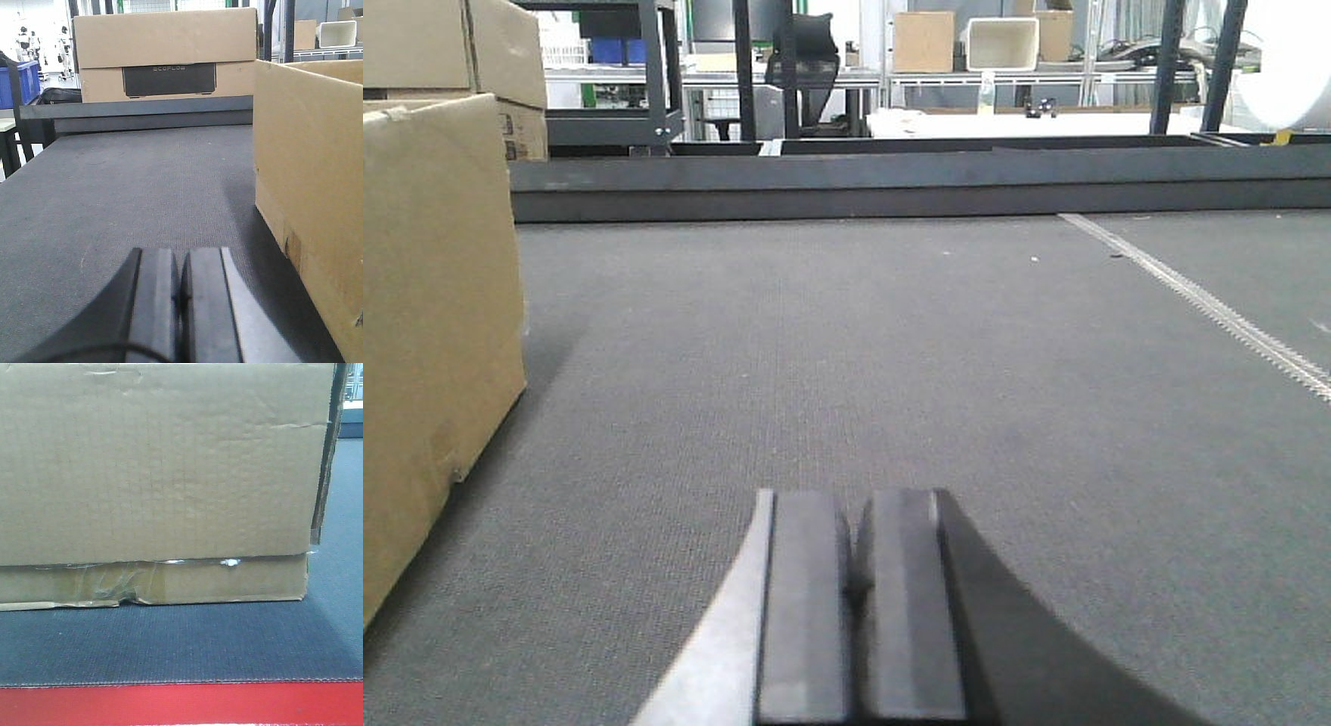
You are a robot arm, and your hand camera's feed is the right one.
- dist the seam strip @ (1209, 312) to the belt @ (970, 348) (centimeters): 22.8
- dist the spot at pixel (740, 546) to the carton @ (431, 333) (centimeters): 17.6
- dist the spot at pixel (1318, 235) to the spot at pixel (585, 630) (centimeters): 90.2
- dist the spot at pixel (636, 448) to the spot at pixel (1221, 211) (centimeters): 86.1
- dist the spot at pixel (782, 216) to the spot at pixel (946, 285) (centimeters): 31.7
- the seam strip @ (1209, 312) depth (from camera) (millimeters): 643
